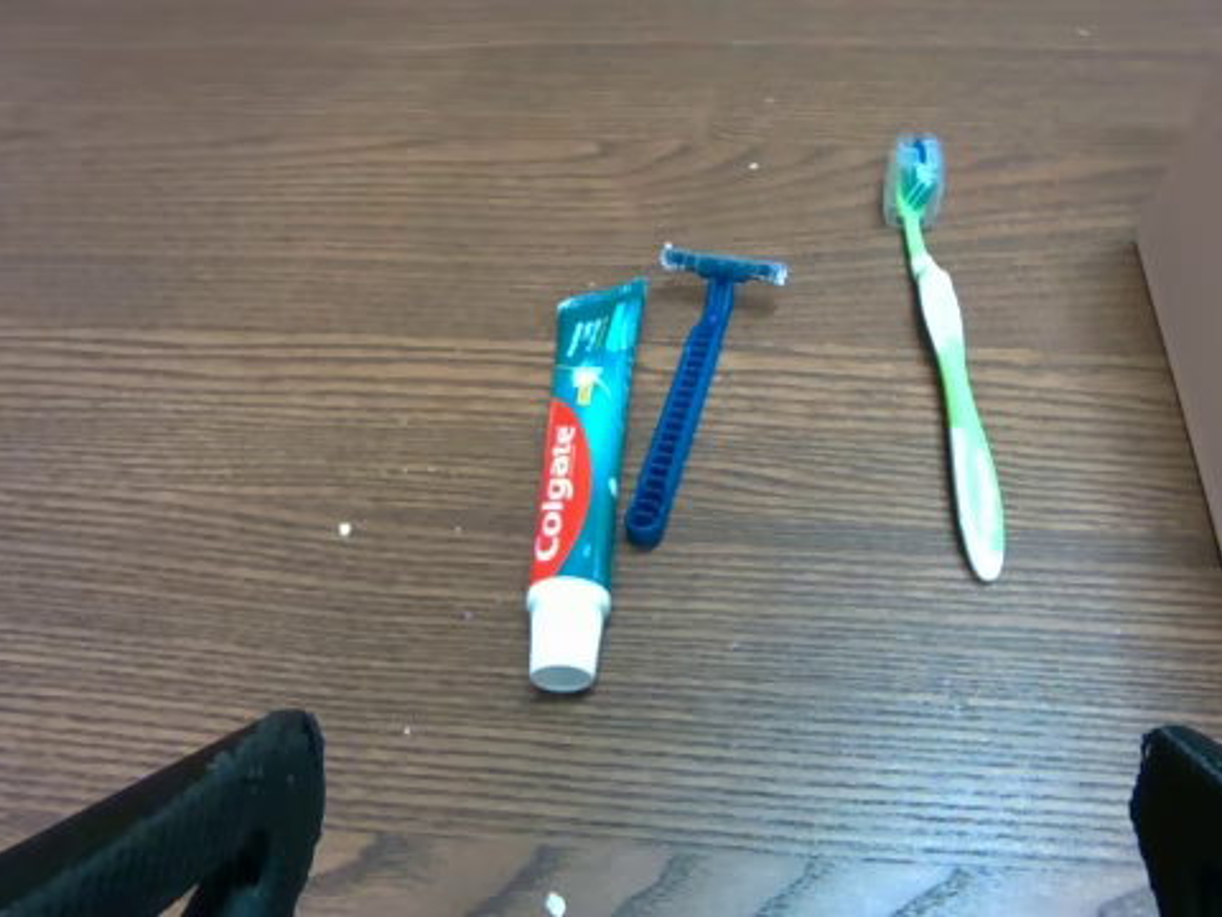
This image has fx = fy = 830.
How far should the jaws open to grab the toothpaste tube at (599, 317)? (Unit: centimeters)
2.0 cm
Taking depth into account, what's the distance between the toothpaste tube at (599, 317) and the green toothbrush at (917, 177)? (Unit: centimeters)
13.2 cm
